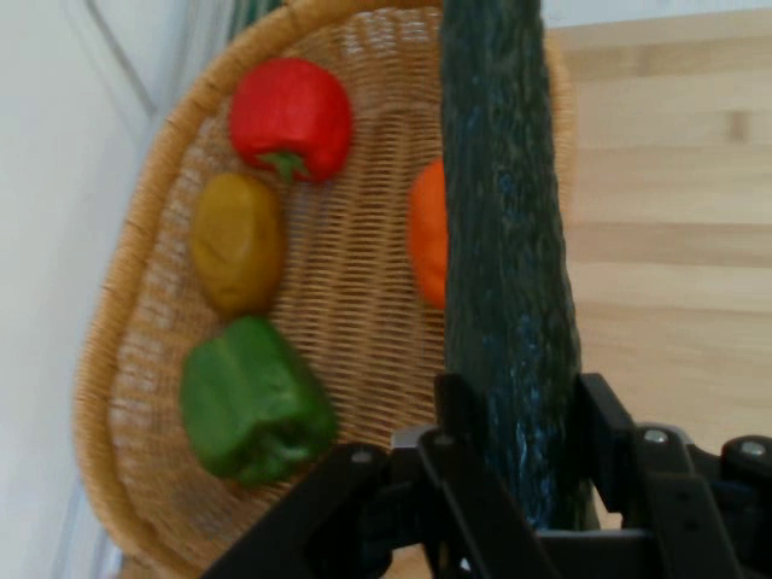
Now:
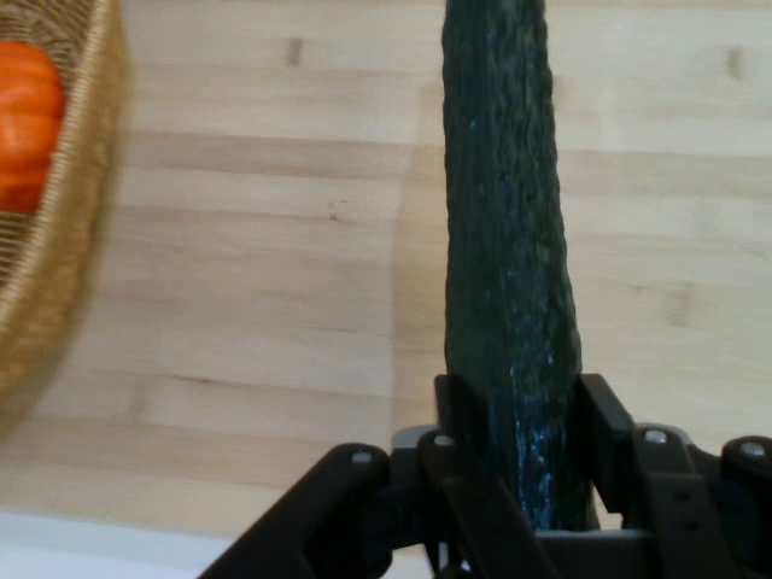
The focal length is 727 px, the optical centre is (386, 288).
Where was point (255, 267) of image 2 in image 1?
[722, 371]
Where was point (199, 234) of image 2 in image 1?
[650, 333]
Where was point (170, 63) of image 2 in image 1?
[593, 147]
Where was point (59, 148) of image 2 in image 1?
hidden
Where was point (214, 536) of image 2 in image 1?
out of view
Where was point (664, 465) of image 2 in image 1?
on the gripper
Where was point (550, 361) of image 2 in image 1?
moved
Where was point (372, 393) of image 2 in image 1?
out of view
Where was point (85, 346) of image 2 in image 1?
hidden
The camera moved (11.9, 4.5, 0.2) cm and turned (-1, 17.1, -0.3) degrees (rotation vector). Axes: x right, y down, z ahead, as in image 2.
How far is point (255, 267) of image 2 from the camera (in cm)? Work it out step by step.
In image 1: (722, 371)
Lens distortion: small
With the camera's turn undone = (722, 371) rotated by (1, -17.1, 0.3) degrees = (484, 353)
Parallax in x = 484 - 255 = 229 px
Pixels from centre = 484 - 386 = 98 px
Depth = (focal length * move right - pixels from centre * move ahead) / parallax = (727 * 11.9 - 98 * 0.2) / 229 = (8651.3 - 19.6) / 229 = 8631.7 / 229 = 37.7 cm
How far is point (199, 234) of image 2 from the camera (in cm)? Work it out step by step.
In image 1: (650, 333)
Lens distortion: small
With the camera's turn undone = (650, 333) rotated by (1, -17.1, 0.3) degrees = (422, 319)
Parallax in x = 422 - 199 = 223 px
Pixels from centre = 422 - 386 = 36 px
Depth = (focal length * move right - pixels from centre * move ahead) / parallax = (727 * 11.9 - 36 * 0.2) / 223 = (8651.3 - 7.2) / 223 = 8644.1 / 223 = 38.8 cm
